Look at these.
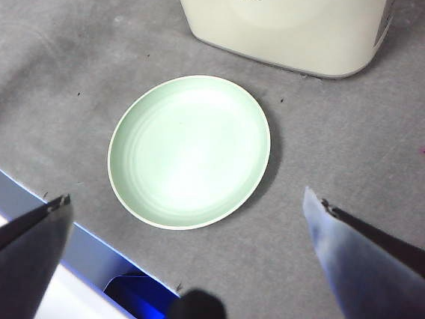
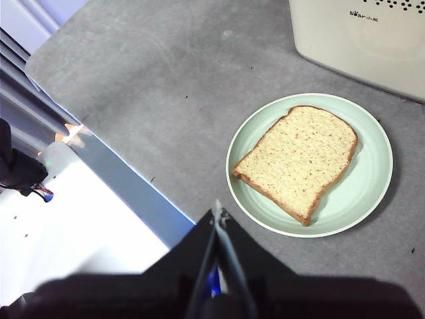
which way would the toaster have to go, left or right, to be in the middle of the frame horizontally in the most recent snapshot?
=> left
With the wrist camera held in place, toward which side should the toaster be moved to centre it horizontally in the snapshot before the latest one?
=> left
